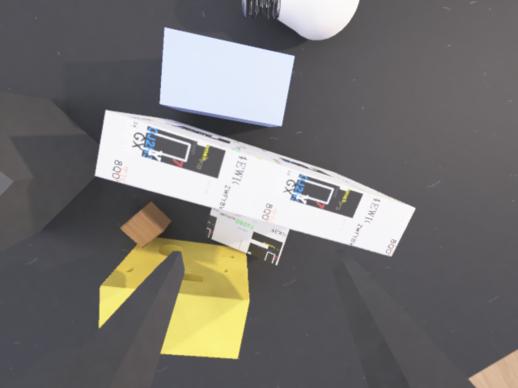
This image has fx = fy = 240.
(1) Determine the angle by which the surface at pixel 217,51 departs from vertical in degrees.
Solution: 90
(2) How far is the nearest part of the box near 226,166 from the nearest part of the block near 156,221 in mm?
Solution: 49
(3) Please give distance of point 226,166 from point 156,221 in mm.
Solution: 129
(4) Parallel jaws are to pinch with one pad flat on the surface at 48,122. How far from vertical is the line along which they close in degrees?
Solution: 90
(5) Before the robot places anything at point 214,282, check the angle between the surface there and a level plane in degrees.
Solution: 90
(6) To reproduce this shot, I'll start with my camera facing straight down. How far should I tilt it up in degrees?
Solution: 16
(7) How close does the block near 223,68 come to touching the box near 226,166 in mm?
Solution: 10
